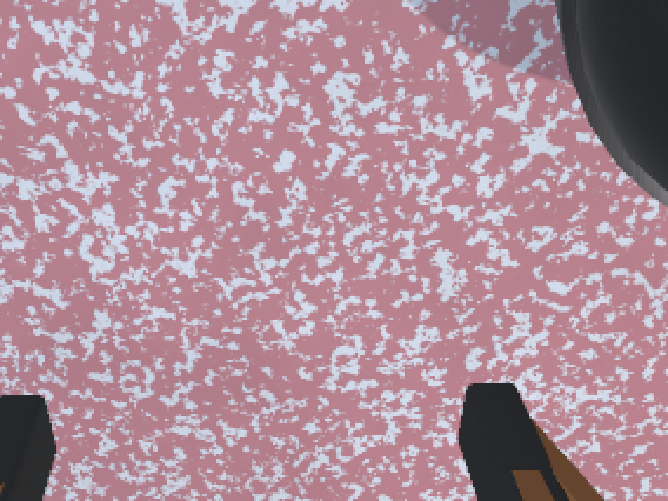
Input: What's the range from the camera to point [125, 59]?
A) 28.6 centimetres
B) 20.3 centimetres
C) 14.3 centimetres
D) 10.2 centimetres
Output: B) 20.3 centimetres
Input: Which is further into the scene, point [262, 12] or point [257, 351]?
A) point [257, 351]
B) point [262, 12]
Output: A) point [257, 351]
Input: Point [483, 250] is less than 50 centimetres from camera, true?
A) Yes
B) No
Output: A) Yes
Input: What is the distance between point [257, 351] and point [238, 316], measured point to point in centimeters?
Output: 1.7 centimetres
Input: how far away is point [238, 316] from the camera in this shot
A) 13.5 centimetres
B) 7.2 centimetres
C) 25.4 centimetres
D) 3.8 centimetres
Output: C) 25.4 centimetres
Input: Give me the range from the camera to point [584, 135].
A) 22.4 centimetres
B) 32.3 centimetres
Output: A) 22.4 centimetres
